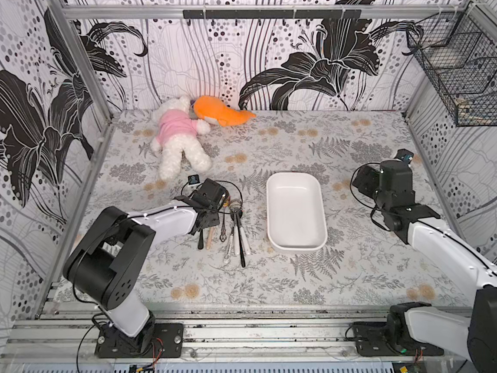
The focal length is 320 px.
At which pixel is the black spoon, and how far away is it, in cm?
(239, 245), 90.0 cm
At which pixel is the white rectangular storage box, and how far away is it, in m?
(295, 219), 0.944 m
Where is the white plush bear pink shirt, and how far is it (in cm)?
(177, 133), 104.9 cm
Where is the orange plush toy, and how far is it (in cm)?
(210, 107), 116.9 cm
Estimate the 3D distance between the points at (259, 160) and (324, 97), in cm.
37.4
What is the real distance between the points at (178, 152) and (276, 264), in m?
0.47
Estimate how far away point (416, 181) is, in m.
1.04
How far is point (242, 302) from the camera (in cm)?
81.2
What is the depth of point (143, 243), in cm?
47.6
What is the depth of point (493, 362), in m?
0.42
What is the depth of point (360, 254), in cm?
88.6
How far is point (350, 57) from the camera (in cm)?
109.3
